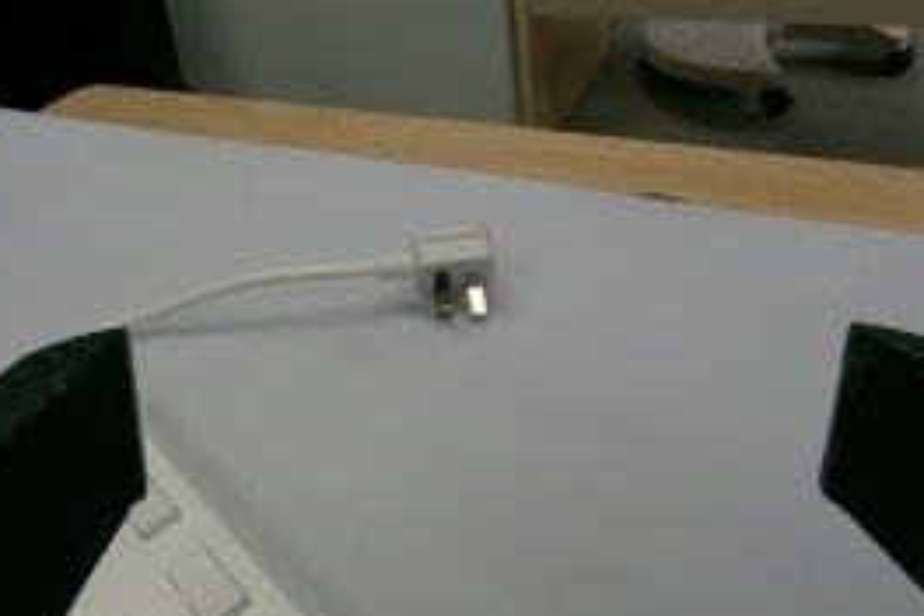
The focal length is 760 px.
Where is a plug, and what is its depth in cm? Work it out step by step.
Location: (456, 250)
Endpoints: (453, 229), (453, 313)
Apparent size = 313 - 229 = 84 px
True size ≈ 3.9 cm
Distance from the camera = focal length · true size / apparent size = 760 · 3.9 / 84 = 35.3 cm
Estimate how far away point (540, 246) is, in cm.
37.6
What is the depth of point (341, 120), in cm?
56.4
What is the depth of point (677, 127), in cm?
162.3
